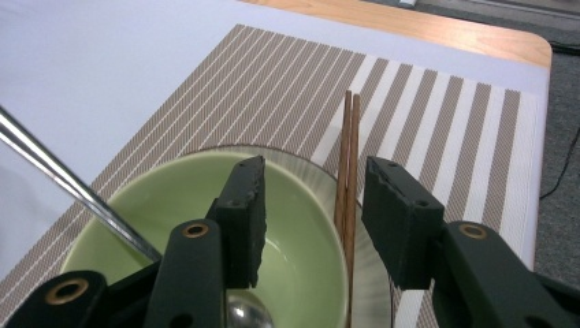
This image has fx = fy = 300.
**How far is the spot at pixel (423, 130) from where the picture was taken in centimetres? Round it.**
24 cm

**What is the direct line distance between the spot at pixel (572, 209) and the spot at pixel (155, 129) in centimetres? Round it.**
111 cm

**Please tell me the depth of the spot at pixel (200, 14) as seen from the camera. Measure in centimetres. Round it.**
35 cm

